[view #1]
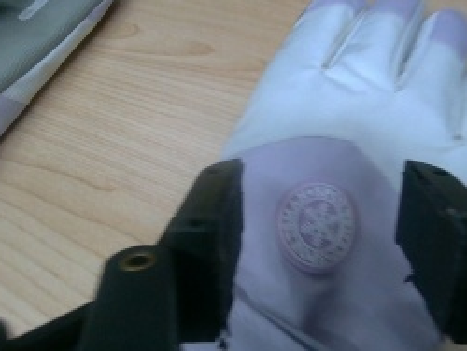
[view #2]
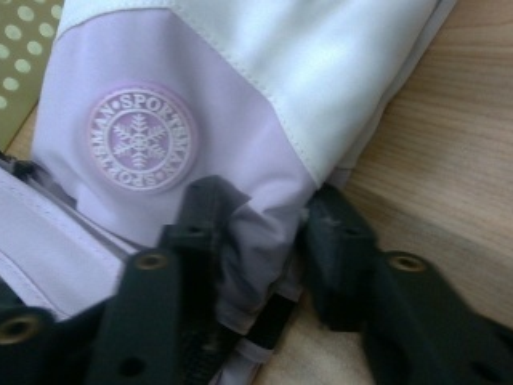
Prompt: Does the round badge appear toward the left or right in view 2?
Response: Left.

